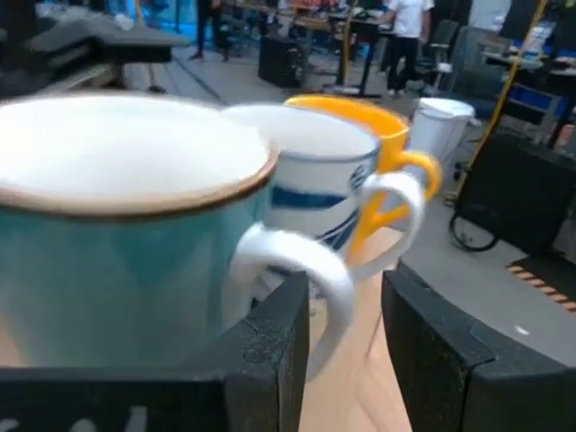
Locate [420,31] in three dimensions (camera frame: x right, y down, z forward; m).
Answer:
(1.502, -2.081, 4.286)

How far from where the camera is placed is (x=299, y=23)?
490.3cm

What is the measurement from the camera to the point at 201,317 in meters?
0.115

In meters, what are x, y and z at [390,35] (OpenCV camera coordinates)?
(1.204, -2.112, 4.463)

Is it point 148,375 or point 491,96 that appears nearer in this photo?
point 148,375

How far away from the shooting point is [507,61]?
254.6 centimetres

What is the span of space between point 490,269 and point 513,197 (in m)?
0.490

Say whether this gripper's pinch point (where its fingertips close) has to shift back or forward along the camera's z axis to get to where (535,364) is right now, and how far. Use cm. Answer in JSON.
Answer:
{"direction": "back", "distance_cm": 5.3}

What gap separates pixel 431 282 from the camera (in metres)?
1.947

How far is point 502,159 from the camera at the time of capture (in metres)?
2.237

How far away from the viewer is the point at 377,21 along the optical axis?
4371 millimetres

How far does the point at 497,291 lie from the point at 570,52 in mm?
1656

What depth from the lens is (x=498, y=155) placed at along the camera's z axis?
224.3cm

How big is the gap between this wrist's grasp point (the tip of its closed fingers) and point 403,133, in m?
0.172

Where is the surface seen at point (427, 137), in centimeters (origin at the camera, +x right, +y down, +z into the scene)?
(99.0, -55.5, 268.5)

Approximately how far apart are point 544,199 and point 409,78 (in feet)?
9.477

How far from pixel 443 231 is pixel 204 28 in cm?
475.0

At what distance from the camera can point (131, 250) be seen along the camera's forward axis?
9.7cm

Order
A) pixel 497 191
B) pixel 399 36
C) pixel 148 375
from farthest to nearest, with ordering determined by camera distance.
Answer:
1. pixel 399 36
2. pixel 497 191
3. pixel 148 375

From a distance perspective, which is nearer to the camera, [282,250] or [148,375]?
[148,375]

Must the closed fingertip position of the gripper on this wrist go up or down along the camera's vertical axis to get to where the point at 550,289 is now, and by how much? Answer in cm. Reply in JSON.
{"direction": "down", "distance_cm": 38.1}

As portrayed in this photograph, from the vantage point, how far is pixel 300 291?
0.090 metres

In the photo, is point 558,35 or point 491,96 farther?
point 491,96

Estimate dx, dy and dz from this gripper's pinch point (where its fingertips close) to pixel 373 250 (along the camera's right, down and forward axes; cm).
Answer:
(5.2, 0.8, 20.1)

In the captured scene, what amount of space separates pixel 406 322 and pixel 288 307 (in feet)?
0.085

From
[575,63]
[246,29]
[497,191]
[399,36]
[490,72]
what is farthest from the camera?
[246,29]

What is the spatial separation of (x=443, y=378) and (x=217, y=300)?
71mm
